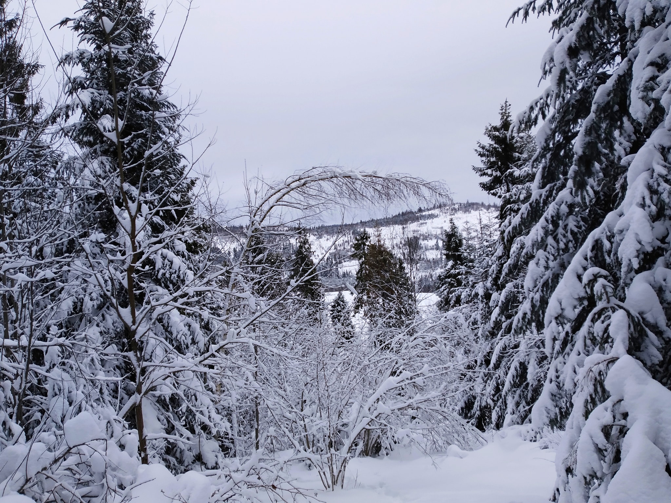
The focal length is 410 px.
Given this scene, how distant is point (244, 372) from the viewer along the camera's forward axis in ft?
13.4

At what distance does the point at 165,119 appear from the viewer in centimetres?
452

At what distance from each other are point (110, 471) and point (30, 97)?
499 cm

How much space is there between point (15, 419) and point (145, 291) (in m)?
1.39

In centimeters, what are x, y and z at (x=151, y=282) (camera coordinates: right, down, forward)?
(-304, 52, 677)

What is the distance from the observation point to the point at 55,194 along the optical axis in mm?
5414

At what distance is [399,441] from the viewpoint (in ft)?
29.4

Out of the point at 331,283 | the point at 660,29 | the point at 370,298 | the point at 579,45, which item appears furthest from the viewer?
the point at 370,298

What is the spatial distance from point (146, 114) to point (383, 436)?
735 centimetres

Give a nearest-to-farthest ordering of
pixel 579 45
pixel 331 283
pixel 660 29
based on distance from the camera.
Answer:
pixel 660 29, pixel 579 45, pixel 331 283

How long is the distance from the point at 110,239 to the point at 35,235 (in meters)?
2.74

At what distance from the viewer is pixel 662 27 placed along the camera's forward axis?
121 inches

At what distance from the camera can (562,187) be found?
4.28 meters

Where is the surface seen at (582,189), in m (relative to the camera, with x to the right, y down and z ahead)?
(2.31, -0.58, 3.83)

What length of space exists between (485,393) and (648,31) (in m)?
13.6

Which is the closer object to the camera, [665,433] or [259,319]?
[665,433]

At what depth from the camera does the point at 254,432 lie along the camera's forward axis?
7125mm

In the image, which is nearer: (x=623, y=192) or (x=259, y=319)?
(x=623, y=192)

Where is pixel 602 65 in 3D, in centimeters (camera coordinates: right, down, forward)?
(266, -186, 409)

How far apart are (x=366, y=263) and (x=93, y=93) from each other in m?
19.1

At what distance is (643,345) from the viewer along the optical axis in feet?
9.62

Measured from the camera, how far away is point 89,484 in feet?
8.89

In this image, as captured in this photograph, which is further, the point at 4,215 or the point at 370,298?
the point at 370,298
